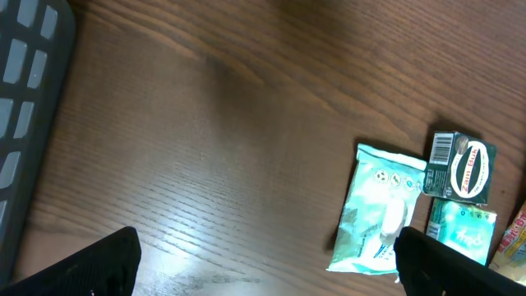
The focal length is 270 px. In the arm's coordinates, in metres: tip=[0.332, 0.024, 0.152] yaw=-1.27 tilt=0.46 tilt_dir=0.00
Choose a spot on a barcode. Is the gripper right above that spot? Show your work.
Barcode: pixel (442, 141)
Spot straight below the gripper: (238, 181)
Error right in the image ~ 0.197 m
Error up in the image ~ 0.040 m
Image right, in the arm's axes = (cos(yaw), sin(yaw)) = (cos(-1.27), sin(-1.27)) = (0.296, -0.955)
Image up, in the arm's axes = (-sin(yaw), cos(yaw)) = (0.955, 0.296)
Move = error right * image right + error up * image up = 0.197 * (0.296, -0.955) + 0.040 * (0.955, 0.296) = (0.097, -0.176) m
Goal = tip + move = (0.332, 0.024) + (0.097, -0.176) = (0.429, -0.152) m
Distance to move = sqrt(0.097**2 + (-0.176)**2) = 0.201 m
Lined up (within 0.02 m)? 0.201 >= 0.02, so no
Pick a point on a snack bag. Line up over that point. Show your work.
Snack bag: pixel (508, 262)
Spot straight below the gripper: (238, 181)
Error right in the image ~ 0.288 m
Error up in the image ~ -0.089 m
Image right, in the arm's axes = (cos(yaw), sin(yaw)) = (cos(-1.27), sin(-1.27)) = (0.296, -0.955)
Image up, in the arm's axes = (-sin(yaw), cos(yaw)) = (0.955, 0.296)
Move = error right * image right + error up * image up = 0.288 * (0.296, -0.955) + (-0.089) * (0.955, 0.296) = (0.000, -0.301) m
Goal = tip + move = (0.332, 0.024) + (0.000, -0.301) = (0.332, -0.277) m
Distance to move = sqrt(0.000**2 + (-0.301)**2) = 0.301 m
Lined up to begin with (within 0.02 m)? 0.301 >= 0.02, so no
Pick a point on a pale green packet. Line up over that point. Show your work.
Pale green packet: pixel (388, 179)
Spot straight below the gripper: (238, 181)
Error right in the image ~ 0.135 m
Error up in the image ~ 0.004 m
Image right, in the arm's axes = (cos(yaw), sin(yaw)) = (cos(-1.27), sin(-1.27)) = (0.296, -0.955)
Image up, in the arm's axes = (-sin(yaw), cos(yaw)) = (0.955, 0.296)
Move = error right * image right + error up * image up = 0.135 * (0.296, -0.955) + 0.004 * (0.955, 0.296) = (0.044, -0.128) m
Goal = tip + move = (0.332, 0.024) + (0.044, -0.128) = (0.376, -0.104) m
Distance to move = sqrt(0.044**2 + (-0.128)**2) = 0.135 m
Lined up to begin with (within 0.02 m)? 0.135 >= 0.02, so no
